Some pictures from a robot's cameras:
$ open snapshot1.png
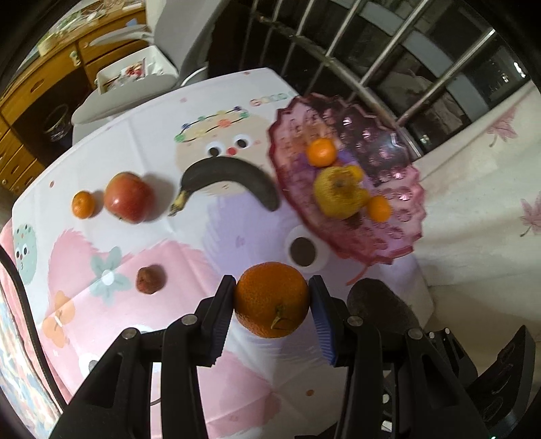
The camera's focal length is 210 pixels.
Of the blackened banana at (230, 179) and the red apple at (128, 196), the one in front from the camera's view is the red apple.
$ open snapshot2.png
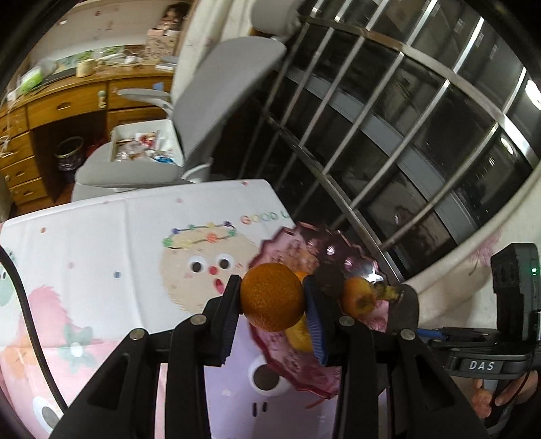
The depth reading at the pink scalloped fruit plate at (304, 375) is 8.1 in.
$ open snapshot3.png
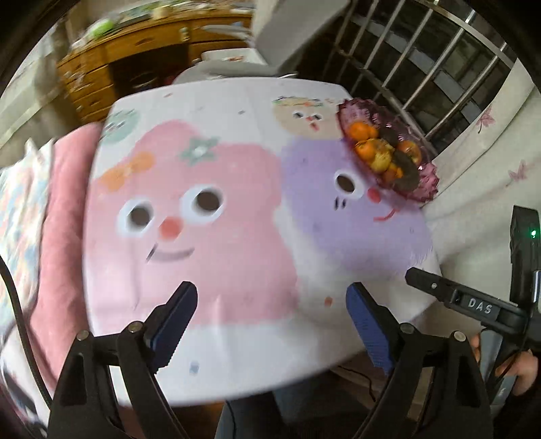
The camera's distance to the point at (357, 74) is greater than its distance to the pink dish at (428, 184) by 8.2 in.
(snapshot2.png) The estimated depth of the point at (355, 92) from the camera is 14.9 in.
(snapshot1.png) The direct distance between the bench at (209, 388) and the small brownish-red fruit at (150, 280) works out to 6.4 in.
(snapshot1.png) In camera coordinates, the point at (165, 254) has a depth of 9.4 in.
